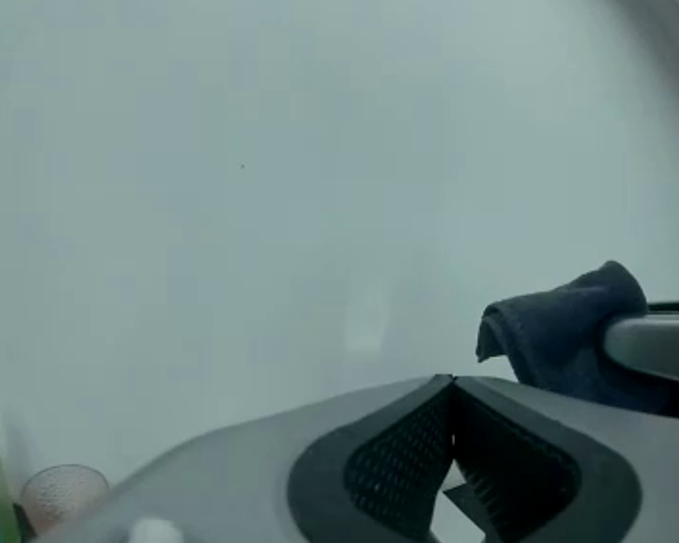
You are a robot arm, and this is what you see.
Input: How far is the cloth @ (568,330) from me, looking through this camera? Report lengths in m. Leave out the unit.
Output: 0.099
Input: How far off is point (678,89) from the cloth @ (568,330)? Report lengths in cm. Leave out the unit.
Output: 187.6
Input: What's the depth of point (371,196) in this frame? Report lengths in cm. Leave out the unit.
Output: 30.5
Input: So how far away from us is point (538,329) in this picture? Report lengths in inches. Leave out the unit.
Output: 4.1
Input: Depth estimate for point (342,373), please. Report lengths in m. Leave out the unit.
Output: 0.297
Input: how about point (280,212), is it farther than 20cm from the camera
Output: yep
